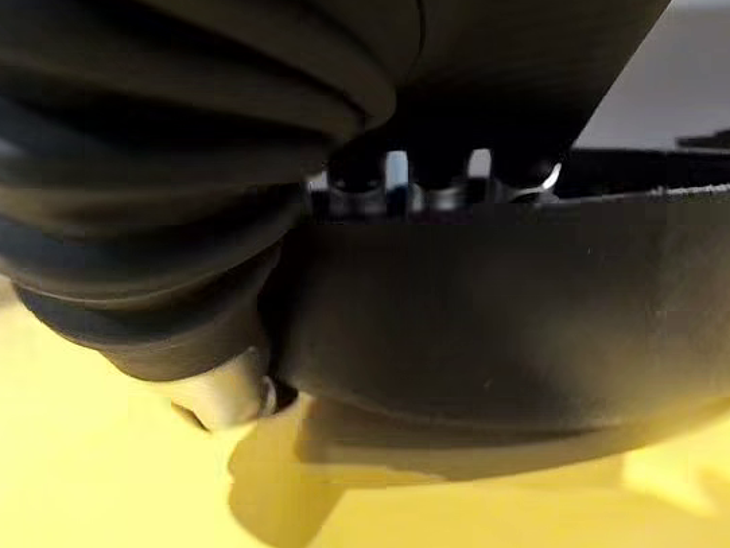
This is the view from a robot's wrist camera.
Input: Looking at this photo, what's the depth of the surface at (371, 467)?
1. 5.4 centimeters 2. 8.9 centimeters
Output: 2
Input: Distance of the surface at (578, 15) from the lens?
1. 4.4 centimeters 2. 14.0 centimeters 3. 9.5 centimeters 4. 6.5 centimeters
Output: 4
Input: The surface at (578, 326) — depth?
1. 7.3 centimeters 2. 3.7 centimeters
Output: 1
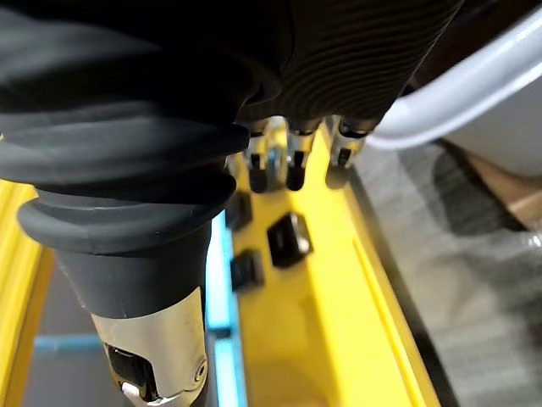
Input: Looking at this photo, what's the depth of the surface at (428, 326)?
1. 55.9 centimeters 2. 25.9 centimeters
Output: 1
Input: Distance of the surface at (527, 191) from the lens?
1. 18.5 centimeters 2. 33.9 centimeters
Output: 2
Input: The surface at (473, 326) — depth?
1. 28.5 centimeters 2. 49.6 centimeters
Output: 2
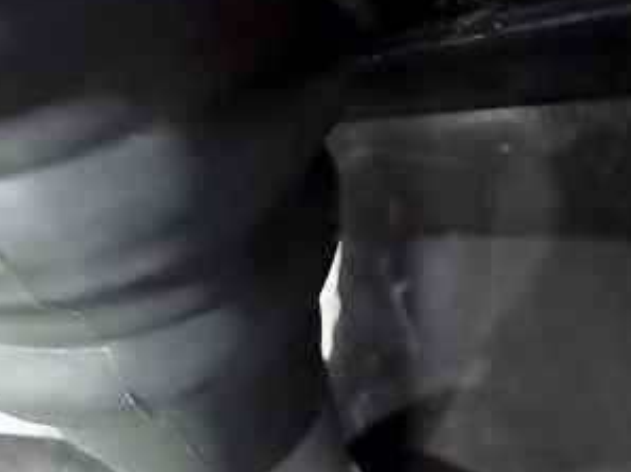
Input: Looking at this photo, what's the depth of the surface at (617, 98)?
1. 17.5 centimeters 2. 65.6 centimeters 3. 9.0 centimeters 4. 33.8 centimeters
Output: 3
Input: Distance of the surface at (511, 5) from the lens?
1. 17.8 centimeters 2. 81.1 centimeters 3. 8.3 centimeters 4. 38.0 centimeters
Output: 3
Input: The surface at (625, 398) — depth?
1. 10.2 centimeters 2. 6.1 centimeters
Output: 1
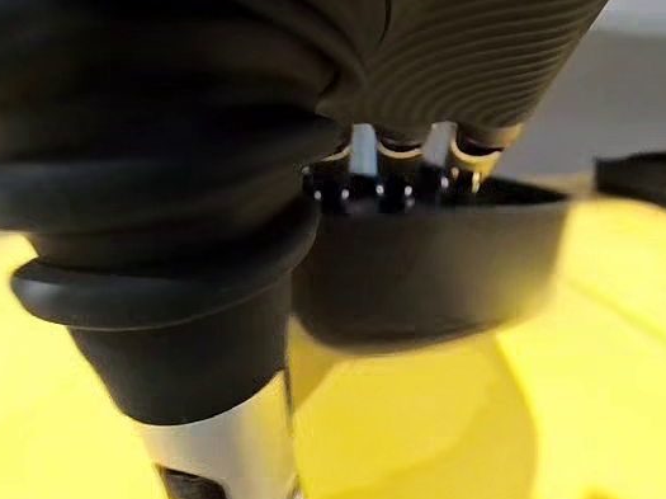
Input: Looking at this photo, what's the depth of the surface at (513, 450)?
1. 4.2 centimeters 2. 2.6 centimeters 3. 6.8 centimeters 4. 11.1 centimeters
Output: 4
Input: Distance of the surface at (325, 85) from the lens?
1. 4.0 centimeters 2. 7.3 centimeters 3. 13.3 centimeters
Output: 2
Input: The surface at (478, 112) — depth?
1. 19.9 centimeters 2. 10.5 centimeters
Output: 2
